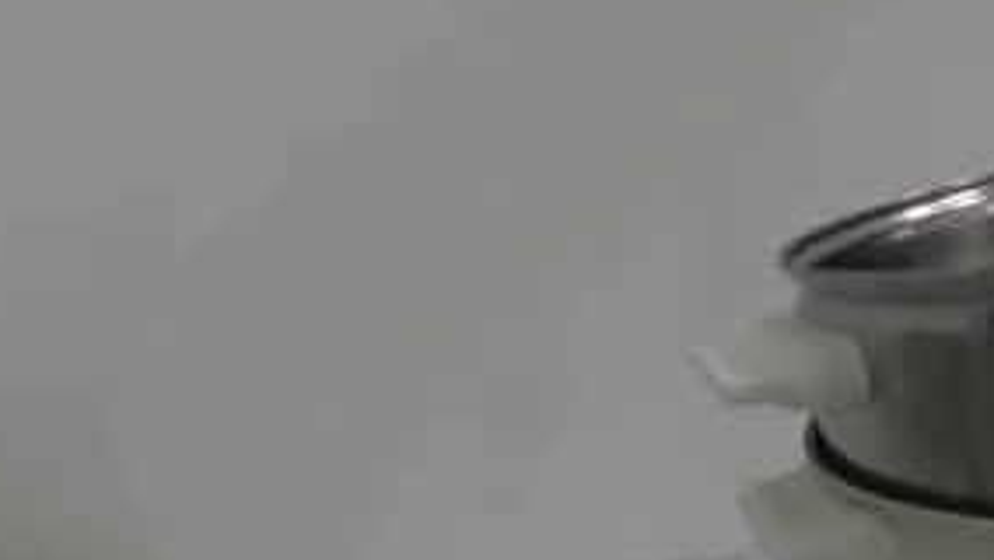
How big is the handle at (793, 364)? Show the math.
Actual size: about 5.5 cm
Edge pixels: (698, 364), (862, 364)
Size in the image = 862 - 698 = 164 px
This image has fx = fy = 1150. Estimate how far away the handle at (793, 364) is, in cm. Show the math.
Depth = focal length * actual size / size in the image = 1150 * 5.5 / 164 = 38.6 cm
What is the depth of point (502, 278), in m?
0.717
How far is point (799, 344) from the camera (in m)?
0.370
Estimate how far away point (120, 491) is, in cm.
76.6
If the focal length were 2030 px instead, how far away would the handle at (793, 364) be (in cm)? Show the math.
Depth = focal length * actual size / size in the image = 2030 * 5.5 / 164 = 68.1 cm
